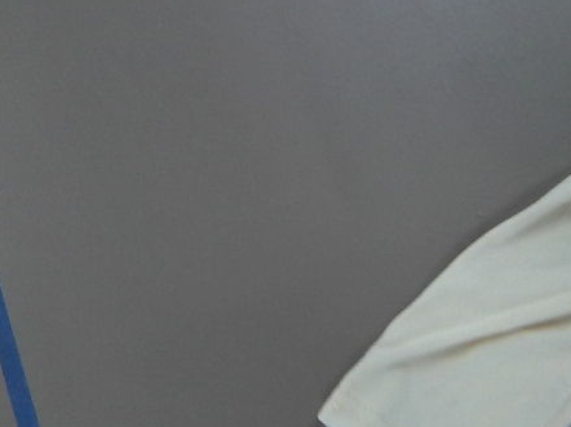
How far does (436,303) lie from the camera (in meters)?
0.316

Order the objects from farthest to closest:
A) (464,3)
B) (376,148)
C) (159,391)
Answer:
(464,3) → (376,148) → (159,391)

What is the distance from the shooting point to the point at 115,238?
1.045 feet

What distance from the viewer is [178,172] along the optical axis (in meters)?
0.329

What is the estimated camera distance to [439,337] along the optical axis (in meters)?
0.307

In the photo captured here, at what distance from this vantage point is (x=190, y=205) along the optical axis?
1.066ft

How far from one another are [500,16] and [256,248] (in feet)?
0.661

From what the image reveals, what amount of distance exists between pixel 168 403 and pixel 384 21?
0.807 ft

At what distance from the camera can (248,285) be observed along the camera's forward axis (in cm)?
31.7

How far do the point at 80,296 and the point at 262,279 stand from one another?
0.313 feet

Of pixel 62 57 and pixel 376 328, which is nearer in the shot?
pixel 376 328

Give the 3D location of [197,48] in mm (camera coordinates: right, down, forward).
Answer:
(-51, -95, 346)

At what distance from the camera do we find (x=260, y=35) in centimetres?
35.0

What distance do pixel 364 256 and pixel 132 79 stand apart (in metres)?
0.164

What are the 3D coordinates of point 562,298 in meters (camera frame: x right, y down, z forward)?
(0.144, 0.045, 0.317)

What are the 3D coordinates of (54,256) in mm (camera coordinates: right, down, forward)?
(-122, 23, 314)

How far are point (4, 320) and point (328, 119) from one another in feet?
0.669

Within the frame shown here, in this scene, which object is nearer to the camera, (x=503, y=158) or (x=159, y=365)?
(x=159, y=365)

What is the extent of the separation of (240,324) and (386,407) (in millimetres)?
84

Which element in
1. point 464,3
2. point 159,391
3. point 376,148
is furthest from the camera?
point 464,3

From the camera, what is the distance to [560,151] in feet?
1.127

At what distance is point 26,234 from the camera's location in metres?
0.316
